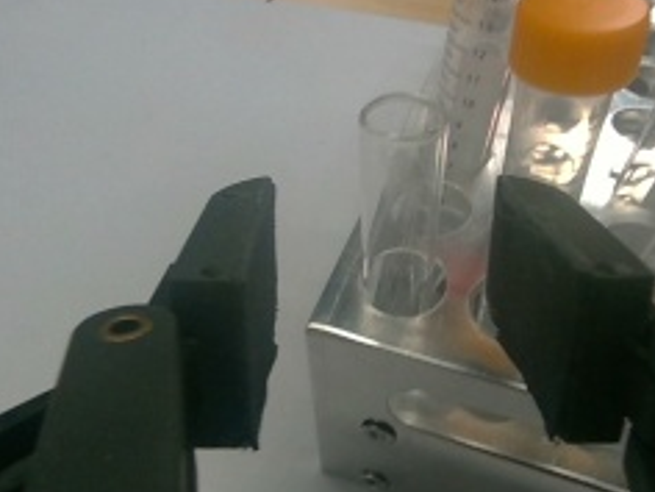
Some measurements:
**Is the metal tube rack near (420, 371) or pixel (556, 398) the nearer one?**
It looks like pixel (556, 398) is nearer.

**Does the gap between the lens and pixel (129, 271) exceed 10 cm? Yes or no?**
Yes

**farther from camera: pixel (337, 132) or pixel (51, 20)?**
Pixel (51, 20) is the more distant one.

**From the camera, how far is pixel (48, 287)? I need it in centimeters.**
Pixel (48, 287) sits about 22.3 cm away.

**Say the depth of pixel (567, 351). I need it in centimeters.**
Pixel (567, 351) sits about 7.6 cm away.

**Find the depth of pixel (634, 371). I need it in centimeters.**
Looks like 7.6 cm.

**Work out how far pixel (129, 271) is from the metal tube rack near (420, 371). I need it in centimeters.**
Around 14.4 cm.

